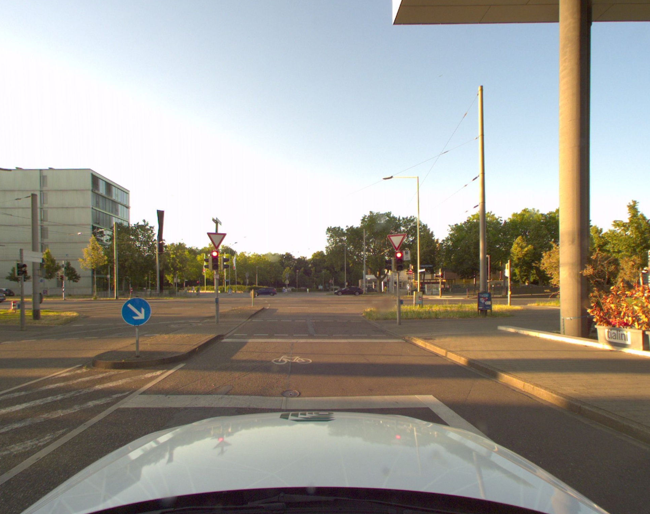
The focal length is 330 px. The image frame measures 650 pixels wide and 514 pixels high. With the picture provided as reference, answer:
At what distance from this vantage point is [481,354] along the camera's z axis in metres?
7.13

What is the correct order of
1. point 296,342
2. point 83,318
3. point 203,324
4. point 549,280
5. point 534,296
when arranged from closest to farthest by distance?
1. point 296,342
2. point 549,280
3. point 203,324
4. point 83,318
5. point 534,296

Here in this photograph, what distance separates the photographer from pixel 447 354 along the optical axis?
7661mm

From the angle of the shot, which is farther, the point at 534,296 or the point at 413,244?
the point at 413,244

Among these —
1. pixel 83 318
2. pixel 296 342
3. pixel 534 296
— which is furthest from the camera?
pixel 534 296

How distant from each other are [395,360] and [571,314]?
19.7 feet

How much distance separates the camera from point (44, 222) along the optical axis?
65.6 metres

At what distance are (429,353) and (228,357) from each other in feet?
15.6

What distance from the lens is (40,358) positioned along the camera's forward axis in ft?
23.9

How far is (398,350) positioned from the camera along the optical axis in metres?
8.27

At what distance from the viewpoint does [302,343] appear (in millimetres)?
9285

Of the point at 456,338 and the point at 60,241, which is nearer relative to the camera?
the point at 456,338

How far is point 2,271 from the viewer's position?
64.0 meters

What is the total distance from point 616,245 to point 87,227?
268 ft

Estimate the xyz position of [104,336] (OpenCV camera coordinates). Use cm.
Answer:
(-777, 276, 1081)

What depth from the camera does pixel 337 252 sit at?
66683mm

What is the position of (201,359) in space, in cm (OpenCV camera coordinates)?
(-277, 225, 698)

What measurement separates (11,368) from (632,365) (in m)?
12.0

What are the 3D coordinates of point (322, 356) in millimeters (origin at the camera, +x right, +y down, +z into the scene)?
(-86, 2284, 7459)

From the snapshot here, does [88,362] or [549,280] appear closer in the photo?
[88,362]

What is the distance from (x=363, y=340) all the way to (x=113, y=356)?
6.73 meters

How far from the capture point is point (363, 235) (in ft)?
215

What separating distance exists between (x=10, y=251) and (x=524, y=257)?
95724 mm
